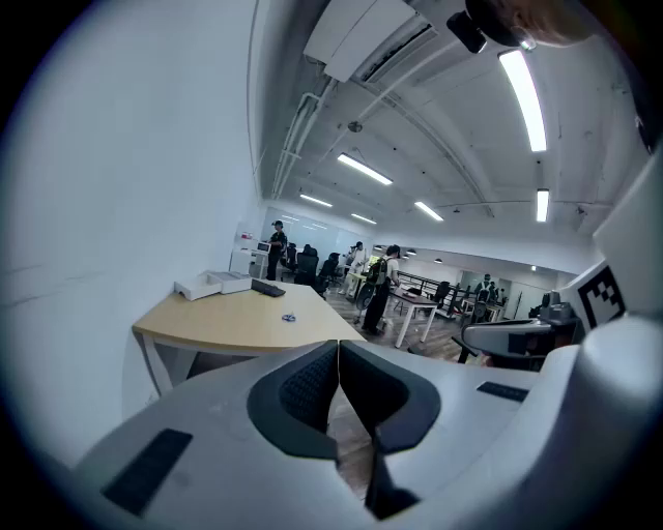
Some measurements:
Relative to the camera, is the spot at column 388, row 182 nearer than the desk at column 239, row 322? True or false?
false

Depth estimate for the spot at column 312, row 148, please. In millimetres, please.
3349 millimetres

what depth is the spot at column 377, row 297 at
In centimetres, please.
231 centimetres

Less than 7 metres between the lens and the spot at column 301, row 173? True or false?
true

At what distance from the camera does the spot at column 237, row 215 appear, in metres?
1.98 metres

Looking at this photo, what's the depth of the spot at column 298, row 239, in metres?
5.44 metres

